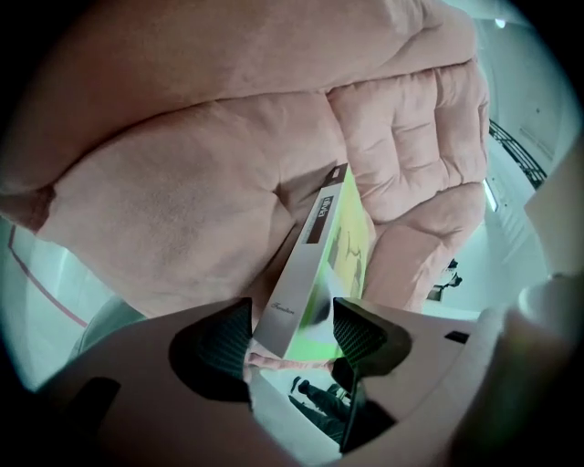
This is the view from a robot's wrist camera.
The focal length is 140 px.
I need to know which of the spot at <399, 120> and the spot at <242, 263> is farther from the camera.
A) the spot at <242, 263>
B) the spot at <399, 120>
B
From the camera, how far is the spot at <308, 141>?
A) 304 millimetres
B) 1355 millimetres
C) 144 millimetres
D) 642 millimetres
C
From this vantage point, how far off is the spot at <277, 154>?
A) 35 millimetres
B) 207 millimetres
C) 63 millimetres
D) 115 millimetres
D
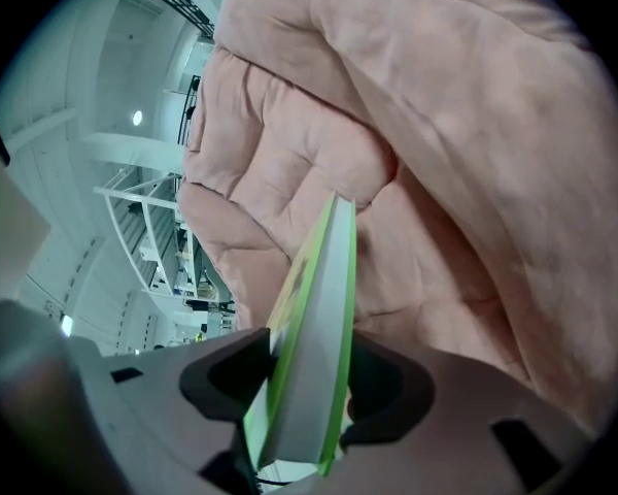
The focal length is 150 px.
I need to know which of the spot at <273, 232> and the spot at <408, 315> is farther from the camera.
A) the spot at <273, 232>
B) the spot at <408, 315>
A
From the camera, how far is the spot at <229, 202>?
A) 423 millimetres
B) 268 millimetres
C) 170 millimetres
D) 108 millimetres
A
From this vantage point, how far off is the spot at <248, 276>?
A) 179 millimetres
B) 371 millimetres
B
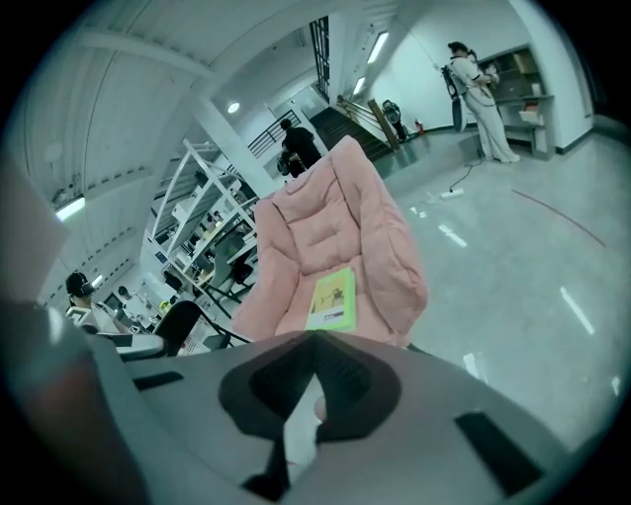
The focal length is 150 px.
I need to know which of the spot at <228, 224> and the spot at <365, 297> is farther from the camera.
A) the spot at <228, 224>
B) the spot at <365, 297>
A
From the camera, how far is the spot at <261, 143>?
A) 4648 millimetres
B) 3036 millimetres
A
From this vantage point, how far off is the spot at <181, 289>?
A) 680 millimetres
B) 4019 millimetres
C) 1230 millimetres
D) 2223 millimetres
B
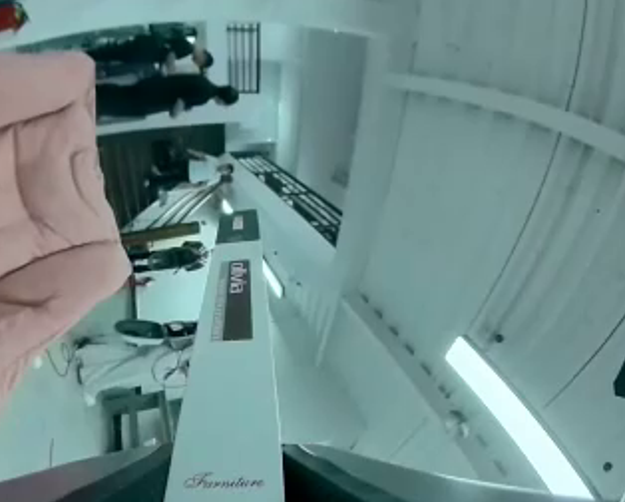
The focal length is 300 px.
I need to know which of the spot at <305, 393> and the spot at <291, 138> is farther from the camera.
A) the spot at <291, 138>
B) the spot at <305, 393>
A
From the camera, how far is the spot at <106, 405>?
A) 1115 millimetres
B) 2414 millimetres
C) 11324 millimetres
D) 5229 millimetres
B
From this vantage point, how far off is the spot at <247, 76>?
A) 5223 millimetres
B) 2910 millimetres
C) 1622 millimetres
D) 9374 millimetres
A
